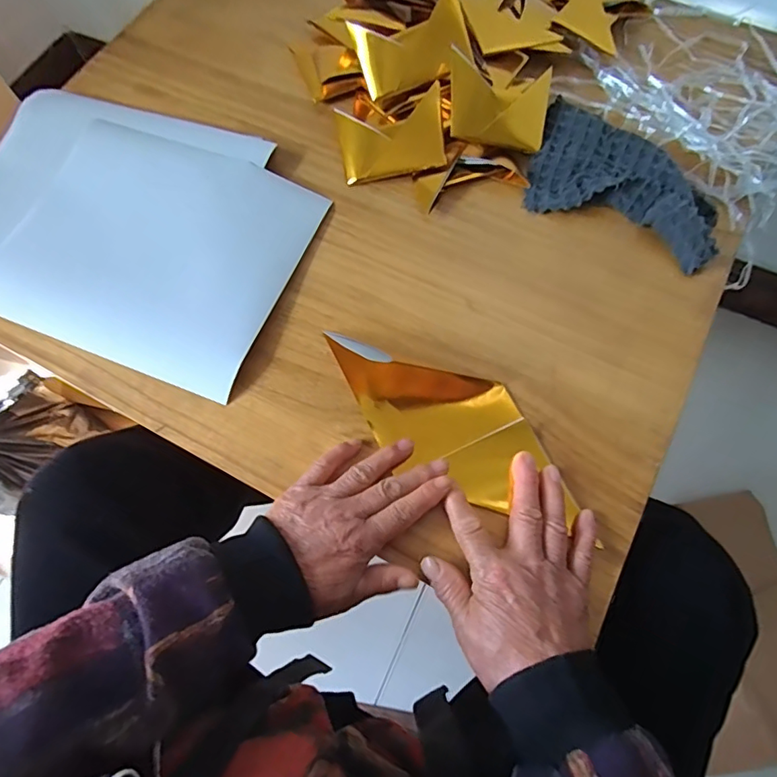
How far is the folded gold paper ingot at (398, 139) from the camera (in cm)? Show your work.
Edges: (339, 144), (442, 124)
Real size ≈ 9.8 cm
Size in pixels = √((442 - 339)² + (144 - 124)²) = 105 px
Focal length ≈ 530 px
Depth = focal length × real size / size in pixels = 530 × 9.8 / 105 = 49.5 cm
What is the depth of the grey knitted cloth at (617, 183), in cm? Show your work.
Edges: (528, 164), (715, 239)
Real size ≈ 18.3 cm
Size in pixels = √((715 - 528)² + (239 - 164)²) = 201 px
Depth = focal length × real size / size in pixels = 530 × 18.3 / 201 = 48.3 cm
